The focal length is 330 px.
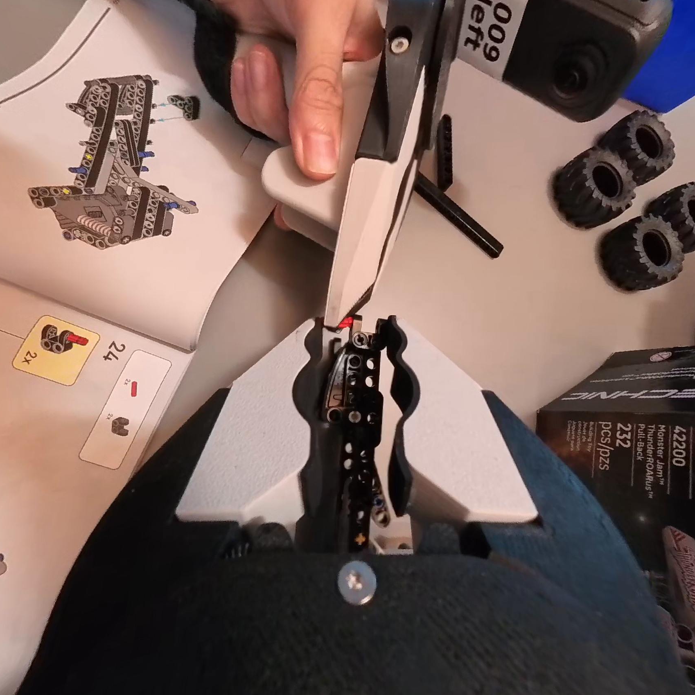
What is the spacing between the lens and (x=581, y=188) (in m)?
0.236

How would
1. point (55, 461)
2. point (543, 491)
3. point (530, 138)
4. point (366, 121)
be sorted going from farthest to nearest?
point (530, 138), point (55, 461), point (366, 121), point (543, 491)

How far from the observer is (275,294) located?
18.9 cm

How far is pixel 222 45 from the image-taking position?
156 millimetres

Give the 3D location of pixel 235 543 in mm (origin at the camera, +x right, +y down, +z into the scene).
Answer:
(-21, 37, 62)

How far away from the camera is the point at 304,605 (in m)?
0.047

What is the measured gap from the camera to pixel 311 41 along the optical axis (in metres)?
0.122

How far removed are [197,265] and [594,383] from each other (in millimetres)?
256

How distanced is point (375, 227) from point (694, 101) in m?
0.445

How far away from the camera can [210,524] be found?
0.062 metres

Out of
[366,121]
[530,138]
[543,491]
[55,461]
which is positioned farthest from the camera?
[530,138]

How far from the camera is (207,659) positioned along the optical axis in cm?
4.2

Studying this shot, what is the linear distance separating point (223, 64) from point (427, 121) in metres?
0.099

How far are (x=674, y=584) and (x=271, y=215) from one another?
10.12 inches

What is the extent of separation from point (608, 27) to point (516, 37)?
3.7cm

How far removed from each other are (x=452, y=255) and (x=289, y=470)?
0.647 ft

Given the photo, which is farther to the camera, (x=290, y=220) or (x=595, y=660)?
(x=290, y=220)

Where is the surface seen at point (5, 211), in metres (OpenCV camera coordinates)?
(-0.154, -0.061, 0.153)

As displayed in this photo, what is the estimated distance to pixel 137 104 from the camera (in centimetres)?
18.4

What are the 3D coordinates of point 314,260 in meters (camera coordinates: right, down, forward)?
(-0.020, -0.052, 0.198)

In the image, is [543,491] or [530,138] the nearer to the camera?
[543,491]

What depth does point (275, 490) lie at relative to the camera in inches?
2.63

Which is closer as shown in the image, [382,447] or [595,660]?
[595,660]
